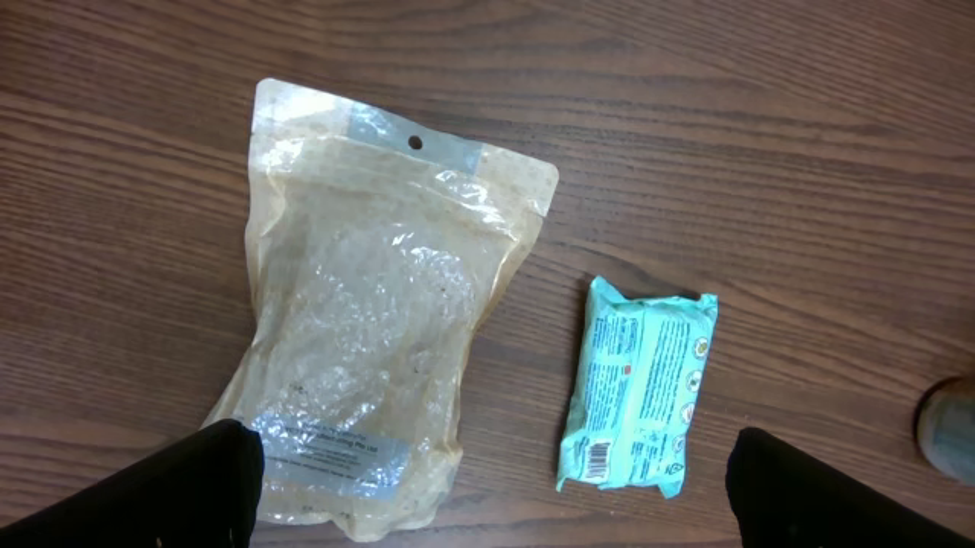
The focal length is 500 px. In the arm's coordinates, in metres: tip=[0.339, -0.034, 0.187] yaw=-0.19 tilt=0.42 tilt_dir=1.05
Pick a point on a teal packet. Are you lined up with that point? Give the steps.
Teal packet: pixel (648, 334)
Where the gripper would land: (441, 323)
Offset right in the picture ≈ 0.115 m
Offset up in the picture ≈ -0.008 m
Picture right, in the arm's axes = (cos(yaw), sin(yaw)) = (cos(-0.19), sin(-0.19)) = (0.982, -0.189)
Picture up, in the arm's axes = (-sin(yaw), cos(yaw)) = (0.189, 0.982)
Move = offset right · picture right + offset up · picture up = 0.115 · (0.982, -0.189) + (-0.008) · (0.189, 0.982) = (0.111, -0.030) m
Target = tip + move = (0.339, -0.034) + (0.111, -0.030) = (0.450, -0.064) m
Distance to move = √(0.111² + (-0.030)²) = 0.115 m
Lined up (within 0.02 m)? 0.115 ≥ 0.02, so no
